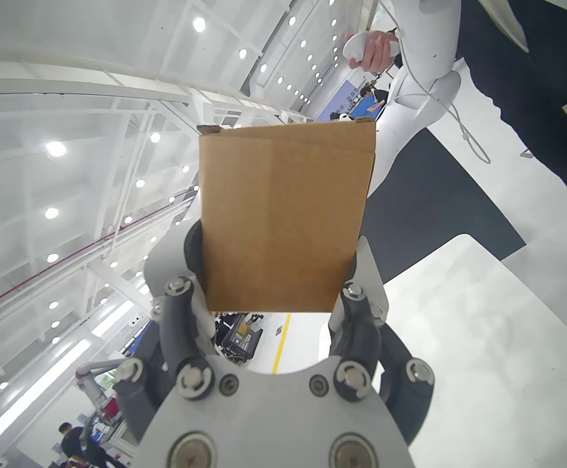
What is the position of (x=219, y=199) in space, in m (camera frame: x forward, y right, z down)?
(0.099, -0.027, -0.018)

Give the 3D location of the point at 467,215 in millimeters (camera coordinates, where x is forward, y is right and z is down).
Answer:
(1003, 943, -108)

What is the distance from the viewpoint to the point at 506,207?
4.085 feet

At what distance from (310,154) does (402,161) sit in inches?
42.57

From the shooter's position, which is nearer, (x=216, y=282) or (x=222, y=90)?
(x=216, y=282)

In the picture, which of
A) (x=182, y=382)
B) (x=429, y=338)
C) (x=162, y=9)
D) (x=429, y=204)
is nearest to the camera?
(x=182, y=382)

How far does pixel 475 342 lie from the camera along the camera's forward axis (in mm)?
380

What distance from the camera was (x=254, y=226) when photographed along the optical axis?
10.2 cm

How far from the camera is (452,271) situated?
52.3cm

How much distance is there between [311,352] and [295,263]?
2.129 meters

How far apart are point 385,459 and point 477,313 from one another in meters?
0.543

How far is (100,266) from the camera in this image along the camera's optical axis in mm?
5061

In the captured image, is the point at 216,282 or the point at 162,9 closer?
the point at 216,282

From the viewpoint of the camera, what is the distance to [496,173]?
1484 mm

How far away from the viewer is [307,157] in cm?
9.6

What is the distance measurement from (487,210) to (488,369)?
3.216 ft

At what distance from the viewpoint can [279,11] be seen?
169.21 inches

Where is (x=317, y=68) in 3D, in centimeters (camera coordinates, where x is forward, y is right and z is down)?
(687.4, 136.9, -563.1)

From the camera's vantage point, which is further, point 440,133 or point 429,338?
point 440,133

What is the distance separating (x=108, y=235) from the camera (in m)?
4.998

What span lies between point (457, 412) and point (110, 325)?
7.629 metres

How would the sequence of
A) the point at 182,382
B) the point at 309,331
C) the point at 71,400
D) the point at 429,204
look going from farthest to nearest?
the point at 71,400 → the point at 309,331 → the point at 429,204 → the point at 182,382

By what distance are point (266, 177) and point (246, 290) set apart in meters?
0.056
